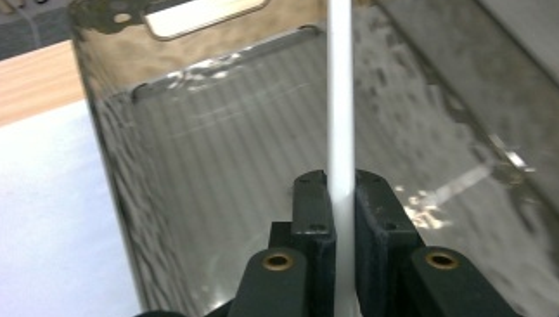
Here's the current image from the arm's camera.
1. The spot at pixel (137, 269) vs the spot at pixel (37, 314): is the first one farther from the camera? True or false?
false
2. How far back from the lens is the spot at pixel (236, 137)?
251 mm
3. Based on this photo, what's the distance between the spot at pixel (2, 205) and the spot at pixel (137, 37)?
135 mm
